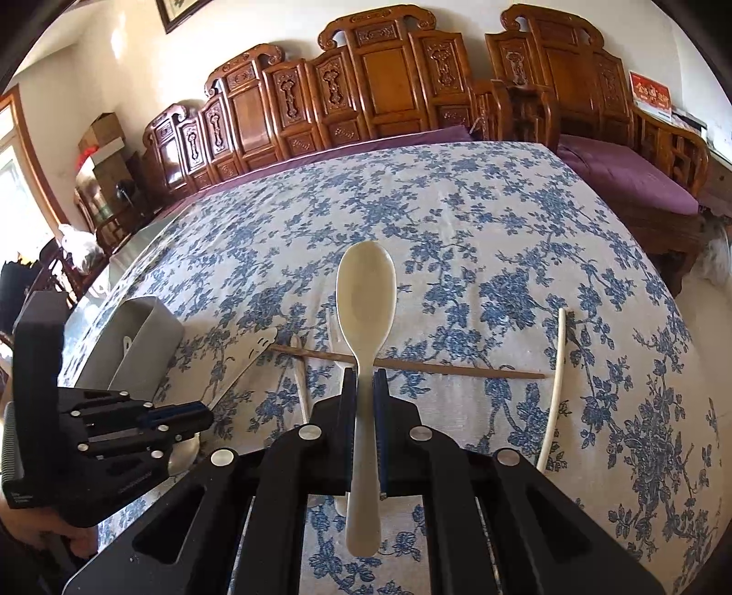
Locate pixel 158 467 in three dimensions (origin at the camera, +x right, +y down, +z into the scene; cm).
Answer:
(-11.7, 9.0, 10.9)

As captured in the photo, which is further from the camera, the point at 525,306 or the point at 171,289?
the point at 171,289

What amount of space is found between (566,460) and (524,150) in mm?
542

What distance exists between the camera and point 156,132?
120.7cm

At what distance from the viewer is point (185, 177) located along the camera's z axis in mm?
1385

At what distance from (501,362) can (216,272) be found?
0.364m

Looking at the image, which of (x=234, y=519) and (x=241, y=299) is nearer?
(x=234, y=519)

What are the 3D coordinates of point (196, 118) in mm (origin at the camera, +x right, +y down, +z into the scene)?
(-975, -1106, 1141)

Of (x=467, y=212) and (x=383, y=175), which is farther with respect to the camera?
(x=383, y=175)

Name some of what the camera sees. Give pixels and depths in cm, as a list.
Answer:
- cream chopstick [555, 389]: 14.7 cm
- cream plastic spoon [366, 293]: 14.4 cm

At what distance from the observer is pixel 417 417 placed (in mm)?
92

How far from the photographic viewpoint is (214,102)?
1.069 meters

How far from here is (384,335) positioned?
13.7 cm

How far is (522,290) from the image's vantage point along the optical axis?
0.210 m

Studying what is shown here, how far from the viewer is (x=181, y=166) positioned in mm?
1342

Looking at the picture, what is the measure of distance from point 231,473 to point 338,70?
1.379 metres

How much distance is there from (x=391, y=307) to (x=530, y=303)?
0.134 meters

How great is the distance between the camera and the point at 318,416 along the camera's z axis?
0.292ft
